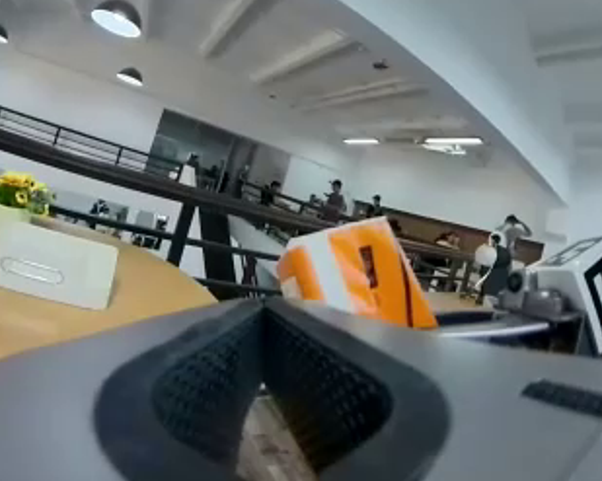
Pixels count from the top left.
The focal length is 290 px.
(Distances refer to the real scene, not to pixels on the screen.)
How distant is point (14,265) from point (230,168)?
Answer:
Roughly 6050mm in a straight line.
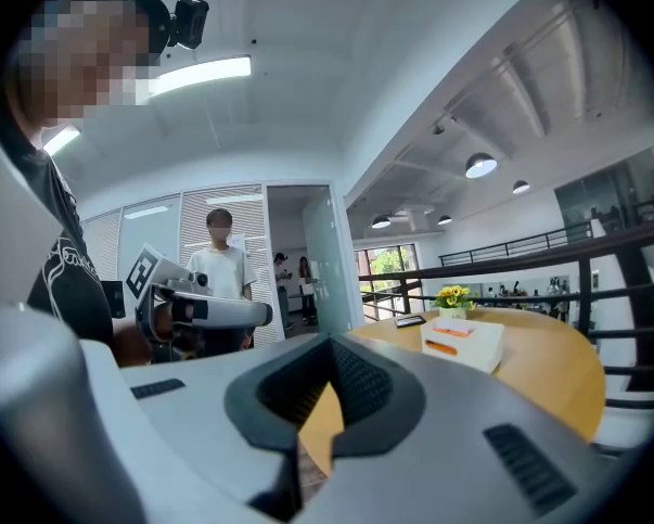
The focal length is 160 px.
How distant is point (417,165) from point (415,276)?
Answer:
Roughly 3245mm in a straight line.
